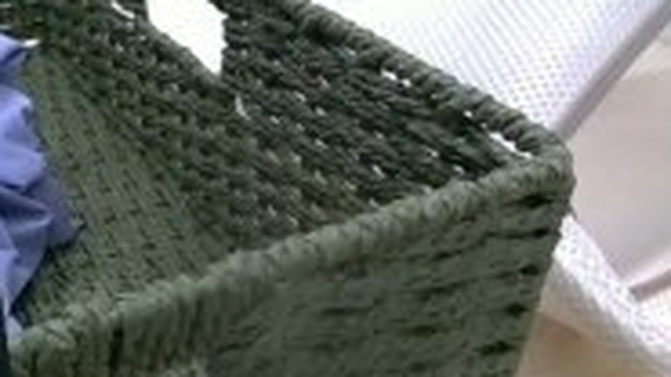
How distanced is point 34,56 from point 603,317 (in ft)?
1.17

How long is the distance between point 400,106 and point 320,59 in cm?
3.7

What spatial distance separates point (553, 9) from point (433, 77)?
0.497 feet

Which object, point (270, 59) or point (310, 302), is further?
point (270, 59)

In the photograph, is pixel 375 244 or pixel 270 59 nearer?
pixel 375 244

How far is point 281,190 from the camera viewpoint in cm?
26.8

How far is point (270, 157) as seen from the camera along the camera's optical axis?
26.9 centimetres

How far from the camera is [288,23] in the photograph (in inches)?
9.40

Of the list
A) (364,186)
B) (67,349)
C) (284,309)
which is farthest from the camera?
(364,186)

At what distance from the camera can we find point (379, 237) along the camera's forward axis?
13.6 cm

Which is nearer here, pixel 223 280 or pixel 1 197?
pixel 223 280

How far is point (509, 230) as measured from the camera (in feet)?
0.54

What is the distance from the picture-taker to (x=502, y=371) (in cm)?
19.4

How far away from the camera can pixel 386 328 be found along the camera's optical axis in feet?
0.52

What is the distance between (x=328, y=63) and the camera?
0.23 m

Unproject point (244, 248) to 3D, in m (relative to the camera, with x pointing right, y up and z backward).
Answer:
(-0.036, -0.024, -0.309)

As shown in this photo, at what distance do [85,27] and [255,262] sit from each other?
316 millimetres

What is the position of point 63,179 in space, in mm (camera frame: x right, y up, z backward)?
(-122, 4, -348)

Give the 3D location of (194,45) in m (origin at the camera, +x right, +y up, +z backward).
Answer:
(-0.086, 0.086, -0.482)

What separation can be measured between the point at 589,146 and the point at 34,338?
14.31 inches

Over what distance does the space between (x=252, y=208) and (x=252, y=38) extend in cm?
6.6

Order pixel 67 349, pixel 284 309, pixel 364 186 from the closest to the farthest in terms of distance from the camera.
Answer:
1. pixel 67 349
2. pixel 284 309
3. pixel 364 186

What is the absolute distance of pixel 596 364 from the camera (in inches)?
11.28
